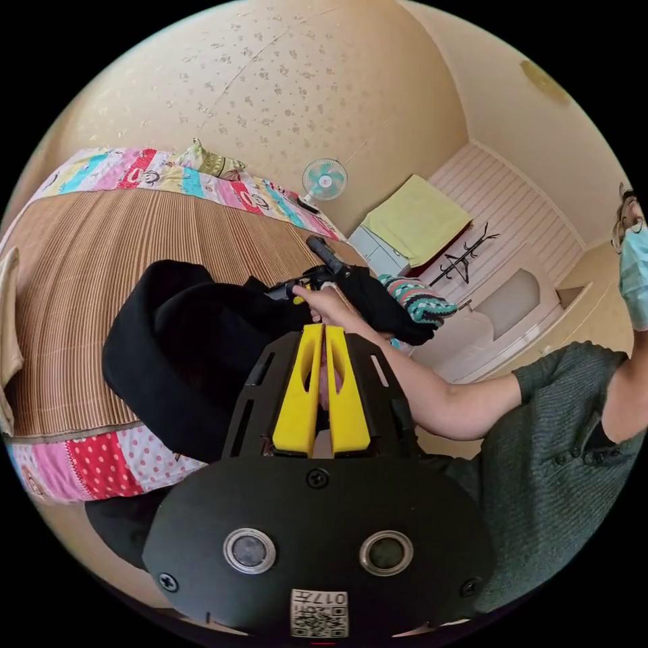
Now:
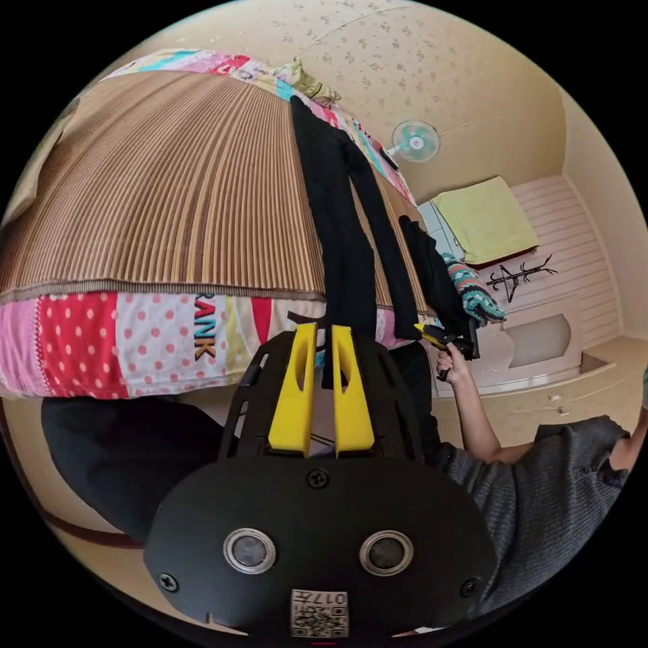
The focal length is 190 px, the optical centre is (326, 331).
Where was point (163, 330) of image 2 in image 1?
[150, 448]
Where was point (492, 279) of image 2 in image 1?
[442, 270]
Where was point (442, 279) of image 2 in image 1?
[384, 302]
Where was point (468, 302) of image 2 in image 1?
[414, 313]
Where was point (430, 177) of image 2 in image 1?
[353, 203]
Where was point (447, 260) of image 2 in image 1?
[384, 282]
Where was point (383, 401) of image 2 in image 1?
on the gripper
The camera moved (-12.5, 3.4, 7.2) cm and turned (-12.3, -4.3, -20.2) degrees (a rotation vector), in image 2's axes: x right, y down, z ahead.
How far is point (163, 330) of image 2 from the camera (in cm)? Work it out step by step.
Match in image 1: (150, 448)
Lens distortion: too large to triangulate
Depth by eye: about 14.8 cm
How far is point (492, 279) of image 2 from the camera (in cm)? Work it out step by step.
Match in image 1: (442, 270)
Lens distortion: too large to triangulate
Depth by eye: about 165.7 cm
